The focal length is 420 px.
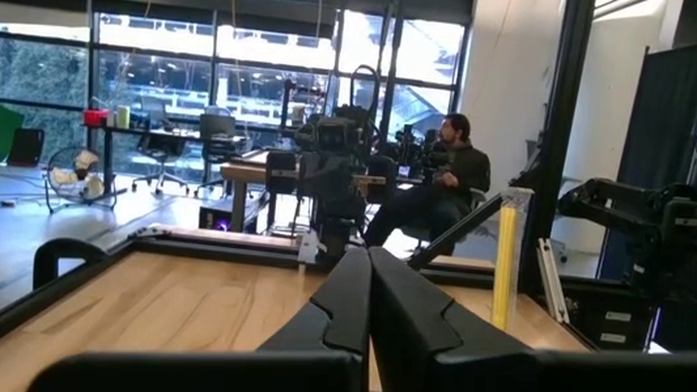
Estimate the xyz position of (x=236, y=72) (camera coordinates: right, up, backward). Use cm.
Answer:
(-120.0, 131.4, -446.0)

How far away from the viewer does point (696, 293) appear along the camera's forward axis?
786 mm

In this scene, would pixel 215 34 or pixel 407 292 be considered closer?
pixel 407 292

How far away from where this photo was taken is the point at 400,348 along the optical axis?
0.244 feet

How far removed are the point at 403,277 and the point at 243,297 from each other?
1.900 ft

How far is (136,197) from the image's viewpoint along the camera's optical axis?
461.7cm

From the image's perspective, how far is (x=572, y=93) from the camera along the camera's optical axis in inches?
28.54

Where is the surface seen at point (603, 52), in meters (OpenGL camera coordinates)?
(2.250, 1.265, -3.809)

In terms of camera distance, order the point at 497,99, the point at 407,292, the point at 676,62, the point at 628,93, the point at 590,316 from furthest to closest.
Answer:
the point at 497,99 → the point at 628,93 → the point at 676,62 → the point at 590,316 → the point at 407,292

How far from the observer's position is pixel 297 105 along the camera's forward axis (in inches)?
176.70

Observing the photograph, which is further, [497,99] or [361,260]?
[497,99]

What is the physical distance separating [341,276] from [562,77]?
0.763 metres

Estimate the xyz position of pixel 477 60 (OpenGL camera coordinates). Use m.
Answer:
(1.261, 1.322, -4.186)

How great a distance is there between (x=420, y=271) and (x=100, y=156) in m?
4.536

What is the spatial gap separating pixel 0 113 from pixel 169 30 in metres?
1.956

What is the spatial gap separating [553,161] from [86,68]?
499.8 centimetres

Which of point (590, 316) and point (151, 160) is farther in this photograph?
point (151, 160)

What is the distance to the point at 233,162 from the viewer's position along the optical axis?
217.3 cm

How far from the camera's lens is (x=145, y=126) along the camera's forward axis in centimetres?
437.8

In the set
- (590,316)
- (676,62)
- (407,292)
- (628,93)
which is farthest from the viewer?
(628,93)

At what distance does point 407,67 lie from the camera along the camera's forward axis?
441.1cm

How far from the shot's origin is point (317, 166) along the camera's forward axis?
581 millimetres

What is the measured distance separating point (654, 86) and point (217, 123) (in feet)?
11.953
